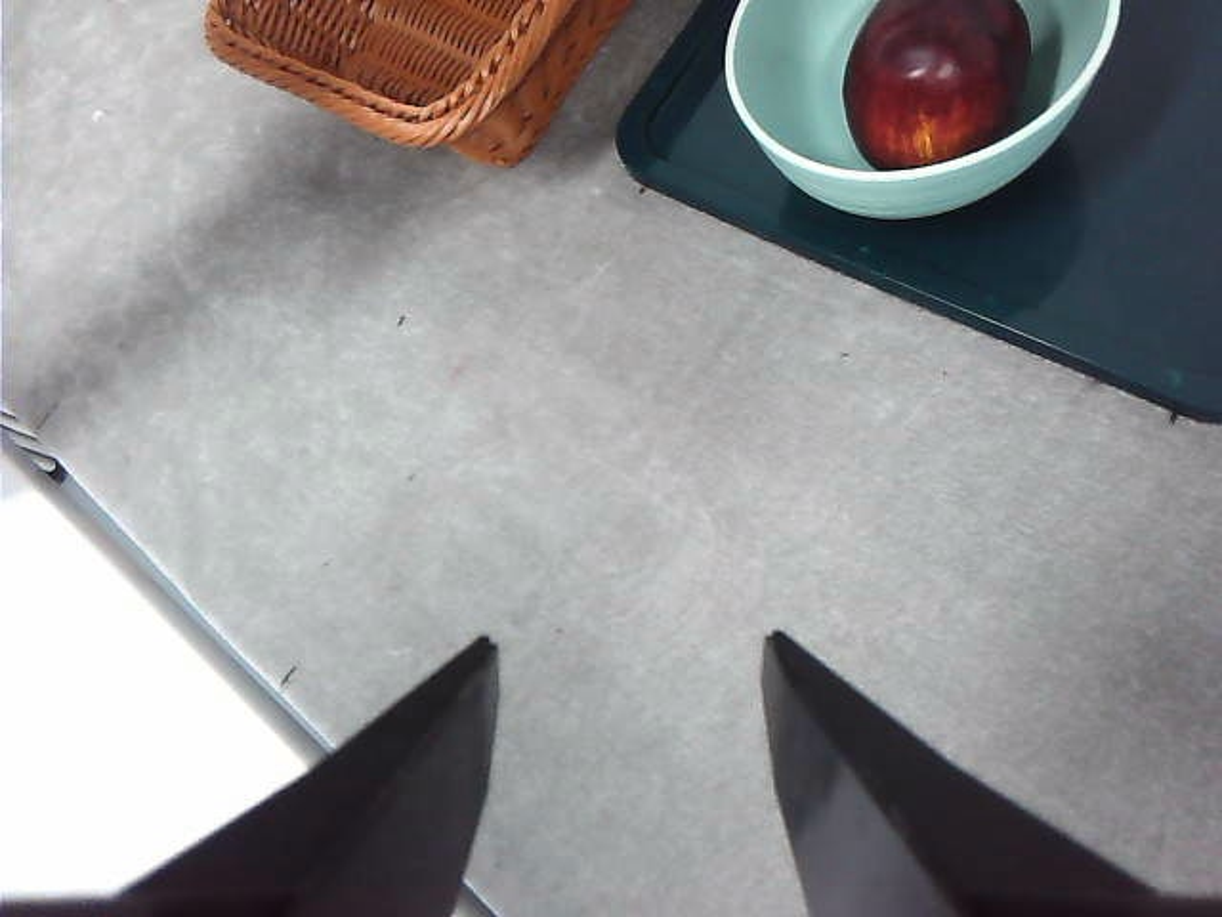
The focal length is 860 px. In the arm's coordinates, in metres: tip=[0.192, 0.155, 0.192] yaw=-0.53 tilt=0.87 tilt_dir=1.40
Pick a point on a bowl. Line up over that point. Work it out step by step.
Bowl: at (802, 96)
Where the gripper would land: (832, 764)
Offset right in the picture ≈ 0.014 m (as if seen from straight overhead; perspective puts the point's pixel left of the landing spot)
Offset up in the picture ≈ 0.234 m
Picture right, in the arm's axes = (cos(yaw), sin(yaw)) = (cos(-0.53), sin(-0.53)) = (0.863, -0.506)
Picture up, in the arm's axes = (-sin(yaw), cos(yaw)) = (0.506, 0.863)
Move = offset right * picture right + offset up * picture up = 0.014 * (0.863, -0.506) + 0.234 * (0.506, 0.863) = (0.130, 0.195) m
New position = tip + move = (0.192, 0.155) + (0.130, 0.195) = (0.322, 0.350) m
Length of the move = sqrt(0.130^2 + 0.195^2) = 0.234 m
Lined up before moving (within 0.02 m)? 0.234 >= 0.02, so no
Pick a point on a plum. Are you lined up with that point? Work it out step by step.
Plum: at (934, 77)
Where the gripper would land: (832, 764)
Offset right in the picture ≈ 0.060 m
Offset up in the picture ≈ 0.197 m
Picture right, in the arm's axes = (cos(yaw), sin(yaw)) = (cos(-0.53), sin(-0.53)) = (0.863, -0.506)
Picture up, in the arm's axes = (-sin(yaw), cos(yaw)) = (0.506, 0.863)
Move = offset right * picture right + offset up * picture up = 0.060 * (0.863, -0.506) + 0.197 * (0.506, 0.863) = (0.151, 0.140) m
New position = tip + move = (0.192, 0.155) + (0.151, 0.140) = (0.343, 0.295) m
Length of the move = sqrt(0.151^2 + 0.140^2) = 0.206 m
Lined up (within 0.02 m)? 0.206 >= 0.02, so no
